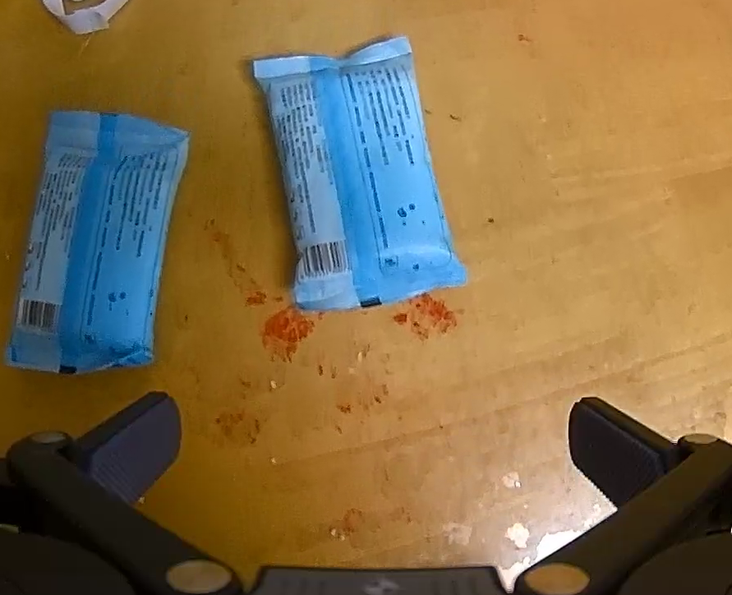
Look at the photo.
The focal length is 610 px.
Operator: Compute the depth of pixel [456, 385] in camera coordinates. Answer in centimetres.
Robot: approximately 28.1 cm
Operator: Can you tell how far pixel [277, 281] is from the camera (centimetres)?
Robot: approximately 28.3 cm
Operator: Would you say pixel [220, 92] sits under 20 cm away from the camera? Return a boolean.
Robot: false
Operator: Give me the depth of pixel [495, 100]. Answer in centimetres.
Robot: approximately 29.4 cm
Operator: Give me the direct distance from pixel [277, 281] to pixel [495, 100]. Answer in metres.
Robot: approximately 0.142 m
